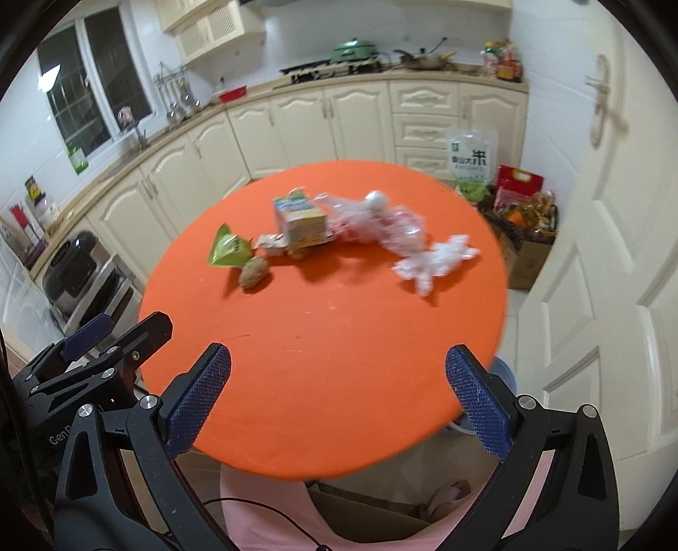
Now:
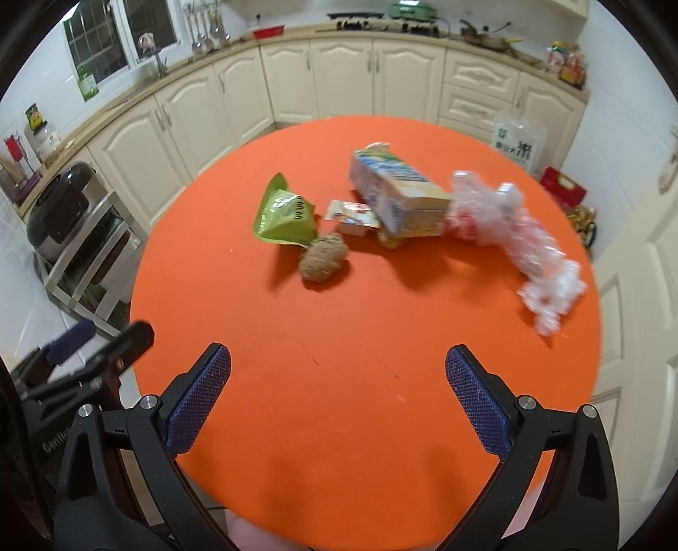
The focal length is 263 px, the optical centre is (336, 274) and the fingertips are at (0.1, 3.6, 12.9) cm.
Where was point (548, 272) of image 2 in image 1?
[425, 247]
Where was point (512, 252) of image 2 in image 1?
[385, 240]
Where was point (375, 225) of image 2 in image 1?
[285, 245]
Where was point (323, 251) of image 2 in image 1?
[250, 267]
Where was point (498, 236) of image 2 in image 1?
[372, 232]
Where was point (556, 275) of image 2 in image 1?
[434, 248]
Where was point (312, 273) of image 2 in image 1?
[245, 283]
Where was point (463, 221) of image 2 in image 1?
[344, 228]
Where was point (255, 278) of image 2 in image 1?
[215, 294]
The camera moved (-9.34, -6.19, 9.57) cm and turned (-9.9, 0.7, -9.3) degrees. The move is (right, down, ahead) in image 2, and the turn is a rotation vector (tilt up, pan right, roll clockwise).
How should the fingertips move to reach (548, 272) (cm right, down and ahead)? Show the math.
Same point in image 1: (425, 247)
Lens distortion: too large to triangulate
Estimated depth ≈ 16.9 cm
Right of the camera ≈ 18.1 cm
Down from the camera ≈ -0.2 cm
From the fingertips = (right, down, depth) - fingertips = (18.1, -0.2, 16.9) - (0.1, 3.6, 12.9) = (18.0, -3.8, 4.0) cm
Between the fingers? no
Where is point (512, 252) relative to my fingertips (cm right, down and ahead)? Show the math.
Same point in image 1: (385, 240)
Lens distortion: too large to triangulate
Estimated depth ≈ 19.3 cm
Right of the camera ≈ 15.6 cm
Down from the camera ≈ -2.0 cm
From the fingertips = (right, down, depth) - fingertips = (15.6, -2.0, 19.3) - (0.1, 3.6, 12.9) = (15.5, -5.6, 6.4) cm
Between the fingers? no
